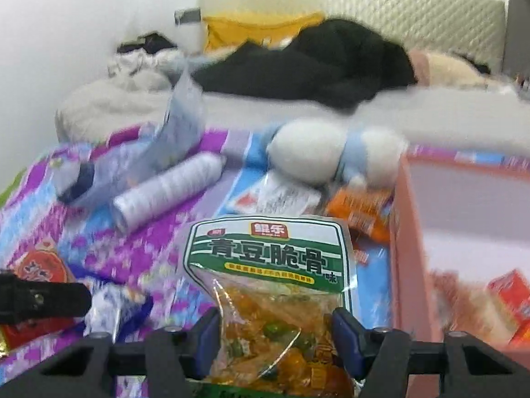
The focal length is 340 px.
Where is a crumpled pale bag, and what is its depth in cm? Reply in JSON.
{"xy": [178, 132], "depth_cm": 53.2}
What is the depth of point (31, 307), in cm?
11.8
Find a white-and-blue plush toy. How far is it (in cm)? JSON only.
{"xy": [329, 151], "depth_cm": 51.4}
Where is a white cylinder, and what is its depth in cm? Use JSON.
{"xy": [167, 188], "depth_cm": 51.5}
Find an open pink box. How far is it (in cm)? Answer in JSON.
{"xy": [513, 234], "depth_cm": 43.7}
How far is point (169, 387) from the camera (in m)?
0.065
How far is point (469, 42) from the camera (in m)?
1.517
